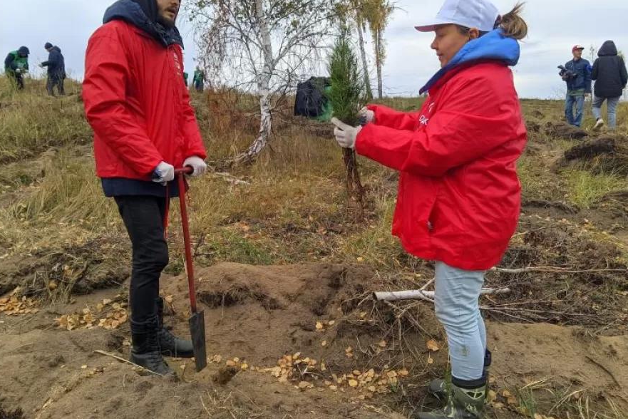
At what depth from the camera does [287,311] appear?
140 inches

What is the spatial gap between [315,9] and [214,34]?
1970 millimetres

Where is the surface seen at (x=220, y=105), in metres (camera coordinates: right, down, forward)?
(-1.85, -2.07, 9.54)

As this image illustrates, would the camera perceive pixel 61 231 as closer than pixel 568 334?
No

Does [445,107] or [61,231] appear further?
[61,231]

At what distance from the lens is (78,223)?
5.75 meters

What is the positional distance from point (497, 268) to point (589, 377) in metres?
1.29

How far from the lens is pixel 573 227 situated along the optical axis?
18.0 ft

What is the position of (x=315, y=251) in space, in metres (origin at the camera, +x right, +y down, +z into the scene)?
(0.01, 0.43, 5.00)

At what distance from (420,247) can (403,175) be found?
0.36 m

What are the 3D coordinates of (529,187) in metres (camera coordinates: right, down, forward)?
(3.29, -0.34, 7.37)

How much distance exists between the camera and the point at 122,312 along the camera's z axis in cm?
364

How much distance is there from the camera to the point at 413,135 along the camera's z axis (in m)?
2.06

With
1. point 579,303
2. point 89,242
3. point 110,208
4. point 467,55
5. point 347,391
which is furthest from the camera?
point 110,208

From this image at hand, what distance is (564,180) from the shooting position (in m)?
7.84

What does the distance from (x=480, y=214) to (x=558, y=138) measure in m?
10.6

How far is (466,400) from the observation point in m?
2.30

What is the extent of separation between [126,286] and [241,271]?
98 centimetres

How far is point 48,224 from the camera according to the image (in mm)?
5746

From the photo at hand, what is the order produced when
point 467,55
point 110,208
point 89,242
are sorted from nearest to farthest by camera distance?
point 467,55
point 89,242
point 110,208

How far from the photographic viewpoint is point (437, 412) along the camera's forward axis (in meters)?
2.45

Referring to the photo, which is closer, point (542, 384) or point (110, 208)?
point (542, 384)

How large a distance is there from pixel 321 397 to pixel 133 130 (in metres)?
1.72
